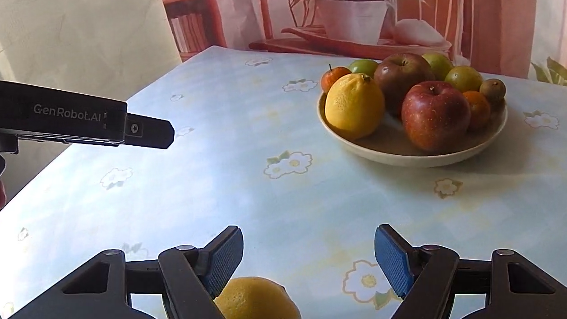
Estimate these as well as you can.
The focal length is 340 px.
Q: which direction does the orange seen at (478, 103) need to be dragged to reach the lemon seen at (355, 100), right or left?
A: left
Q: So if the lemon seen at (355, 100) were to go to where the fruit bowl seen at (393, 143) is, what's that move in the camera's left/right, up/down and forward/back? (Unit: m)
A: 0.038 meters to the right; 0.036 meters down; 0.022 meters forward
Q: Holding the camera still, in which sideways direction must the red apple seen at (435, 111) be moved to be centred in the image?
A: left
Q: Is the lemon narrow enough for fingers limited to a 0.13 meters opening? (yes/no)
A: yes
